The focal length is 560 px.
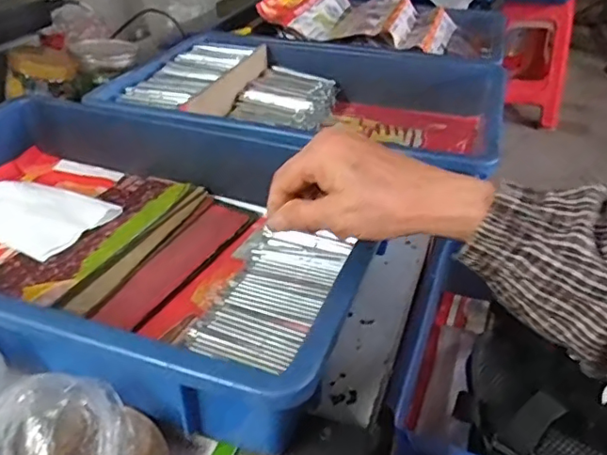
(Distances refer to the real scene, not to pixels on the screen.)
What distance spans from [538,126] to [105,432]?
8.879 ft

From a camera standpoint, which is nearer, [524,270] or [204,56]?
[524,270]

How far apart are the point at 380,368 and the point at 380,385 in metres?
0.014

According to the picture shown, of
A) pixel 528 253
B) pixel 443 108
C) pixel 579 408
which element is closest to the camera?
pixel 528 253

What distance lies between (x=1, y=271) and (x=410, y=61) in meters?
0.566

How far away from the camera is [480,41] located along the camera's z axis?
978 mm

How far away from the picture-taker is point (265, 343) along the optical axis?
38.9 cm

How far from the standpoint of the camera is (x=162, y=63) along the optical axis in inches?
28.34

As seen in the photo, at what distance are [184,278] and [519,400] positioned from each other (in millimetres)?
317

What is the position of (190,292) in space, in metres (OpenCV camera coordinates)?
(-0.090, 0.052, 0.440)

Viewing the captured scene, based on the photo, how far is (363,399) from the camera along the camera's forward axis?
37.3 cm

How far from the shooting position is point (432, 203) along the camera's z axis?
1.048ft

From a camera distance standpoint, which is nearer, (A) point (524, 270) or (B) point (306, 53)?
(A) point (524, 270)

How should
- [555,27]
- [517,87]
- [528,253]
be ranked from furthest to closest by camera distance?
[517,87] > [555,27] > [528,253]

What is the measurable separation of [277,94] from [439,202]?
1.415 feet

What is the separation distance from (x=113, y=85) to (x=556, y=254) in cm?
54.4

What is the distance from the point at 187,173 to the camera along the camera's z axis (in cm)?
59.6

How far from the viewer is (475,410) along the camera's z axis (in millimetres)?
481

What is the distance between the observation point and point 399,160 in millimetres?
330

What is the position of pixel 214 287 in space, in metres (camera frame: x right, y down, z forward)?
(-0.072, 0.048, 0.447)

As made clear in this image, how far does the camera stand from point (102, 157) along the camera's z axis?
0.606 metres

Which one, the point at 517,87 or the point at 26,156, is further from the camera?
the point at 517,87

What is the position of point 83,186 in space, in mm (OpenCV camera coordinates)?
(-230, -43, 572)
